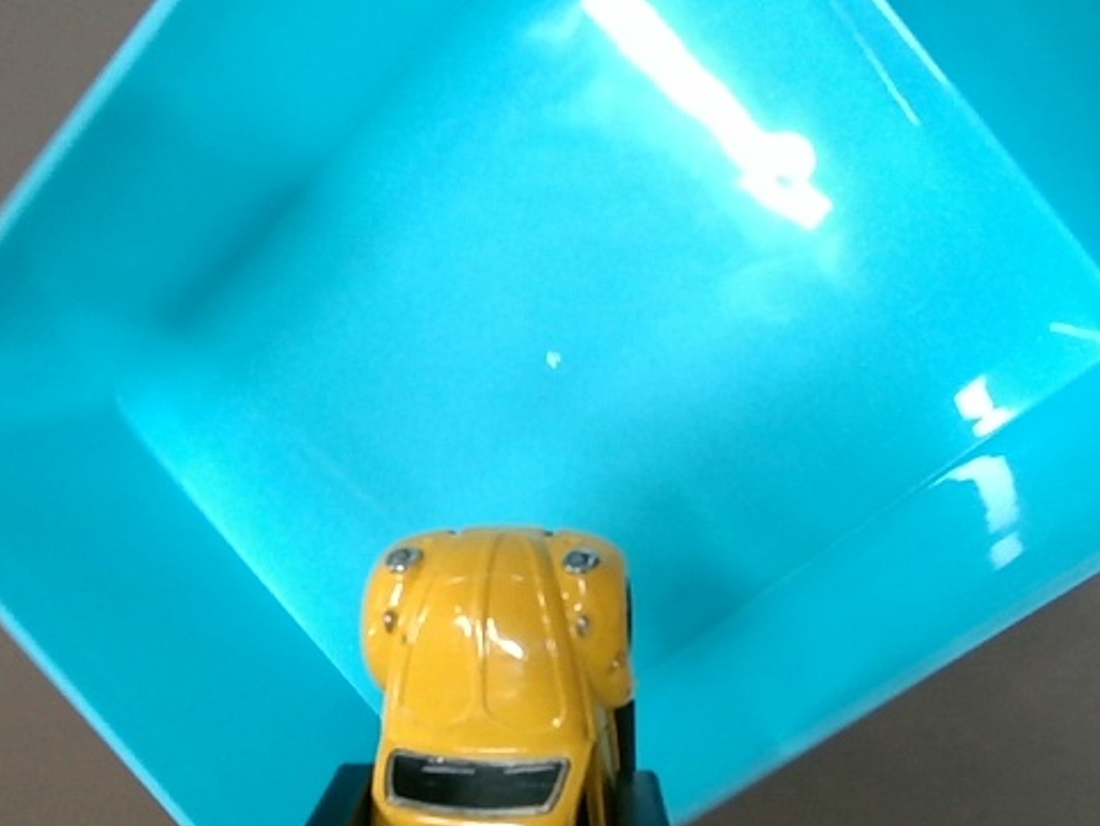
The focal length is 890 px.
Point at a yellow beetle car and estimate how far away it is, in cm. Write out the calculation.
Position in the image: (495, 630)
Edge pixels: (373, 790), (611, 790)
Span in pixels = 611 - 373 = 238 px
Actual span ≈ 3.9 cm
Depth = focal length × actual span / span in pixels = 890 × 3.9 / 238 = 14.6 cm
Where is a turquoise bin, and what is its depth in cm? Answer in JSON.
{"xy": [835, 280], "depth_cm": 28.6}
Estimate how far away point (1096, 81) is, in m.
0.202
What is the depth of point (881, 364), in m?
0.289
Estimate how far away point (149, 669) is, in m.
0.294
